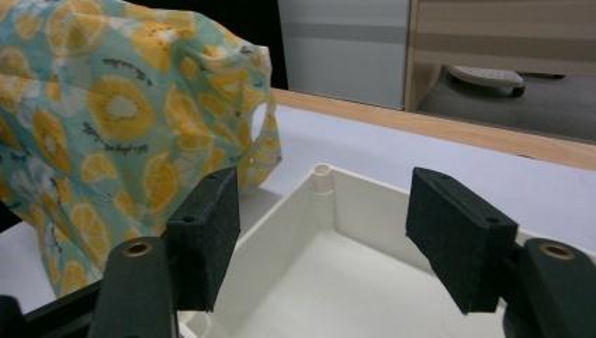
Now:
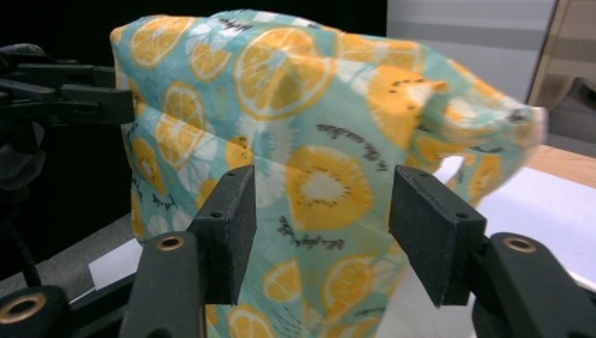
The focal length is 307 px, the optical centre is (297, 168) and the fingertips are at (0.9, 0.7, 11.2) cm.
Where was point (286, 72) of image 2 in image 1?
[73, 25]
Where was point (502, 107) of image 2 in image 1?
[238, 46]
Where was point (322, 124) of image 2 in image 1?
[105, 59]
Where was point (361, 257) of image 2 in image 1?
[160, 153]
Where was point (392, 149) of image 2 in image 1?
[152, 71]
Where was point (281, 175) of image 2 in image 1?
[83, 96]
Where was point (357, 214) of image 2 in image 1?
[149, 122]
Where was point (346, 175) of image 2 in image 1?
[131, 93]
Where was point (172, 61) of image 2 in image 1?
[2, 30]
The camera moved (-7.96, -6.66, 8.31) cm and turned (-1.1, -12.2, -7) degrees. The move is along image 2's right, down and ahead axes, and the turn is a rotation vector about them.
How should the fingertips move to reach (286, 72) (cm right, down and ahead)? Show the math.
Same point in image 1: (73, 25)
Lens distortion: small
With the camera's turn undone = (73, 25) rotated by (1.1, 12.2, 7) degrees = (176, 14)
Shift in x = 176 − 286 = -110 px
Pixels from centre = 176 − 297 = -121 px
Depth = (focal length × move right − pixels from centre × move ahead) ÷ shift = (307 × (-7.96) − (-121) × 8.31) ÷ (-110) = (-2443.72 − (-1005.51)) ÷ (-110) = -1438.21 ÷ (-110) = 13.1 cm
Right of the camera = (x − centre x) × depth ÷ focal length = (286 − 297) × 13.1 ÷ 307 = -0.5 cm
Down from the camera = (y − centre y) × depth ÷ focal length = (72 − 168) × 13.1 ÷ 307 = -4.1 cm
Offset = (right, down, depth) − fingertips = (-0.5, -4.1, 13.1) − (0.9, 0.7, 11.2) = (-1.4, -4.8, 1.9) cm
Between the fingers? no
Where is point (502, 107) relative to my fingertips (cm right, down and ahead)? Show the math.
Same point in image 1: (238, 46)
Lens distortion: small
With the camera's turn undone = (238, 46) rotated by (1.1, 12.2, 7) degrees = (319, 38)
Shift in x = 319 − 502 = -183 px
Pixels from centre = 319 − 297 = 22 px
Depth = (focal length × move right − pixels from centre × move ahead) ÷ shift = (307 × (-7.96) − 22 × 8.31) ÷ (-183) = (-2443.72 − 182.82) ÷ (-183) = -2626.54 ÷ (-183) = 14.4 cm
Right of the camera ≈ 9.8 cm
Down from the camera ≈ -2.9 cm
Offset = (right, down, depth) − fingertips = (9.8, -2.9, 14.4) − (0.9, 0.7, 11.2) = (8.9, -3.6, 3.2) cm
Between the fingers? no
